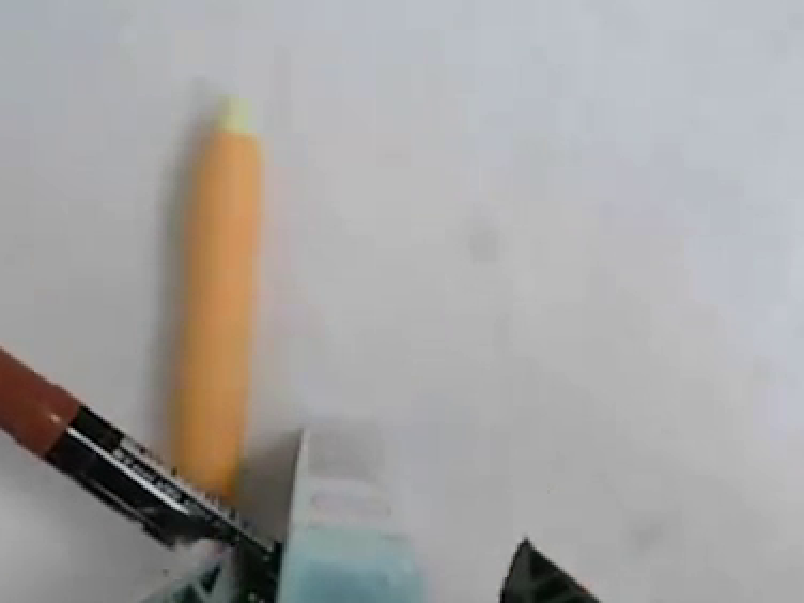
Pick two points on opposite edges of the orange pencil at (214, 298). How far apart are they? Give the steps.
Physical size ~ 1.1 cm
Endpoints: (184, 296), (252, 301)
Size in pixels = sqrt((252 - 184)**2 + (301 - 296)**2) = 68 px
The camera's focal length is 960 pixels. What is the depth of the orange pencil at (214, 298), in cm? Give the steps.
Depth = focal length * physical size / size in pixels = 960 * 1.1 / 68 = 15.5 cm
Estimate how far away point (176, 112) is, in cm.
15.3
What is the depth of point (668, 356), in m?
0.160
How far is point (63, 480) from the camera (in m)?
0.167
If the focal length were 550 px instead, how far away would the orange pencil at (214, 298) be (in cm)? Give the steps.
Depth = focal length * physical size / size in pixels = 550 * 1.1 / 68 = 8.9 cm
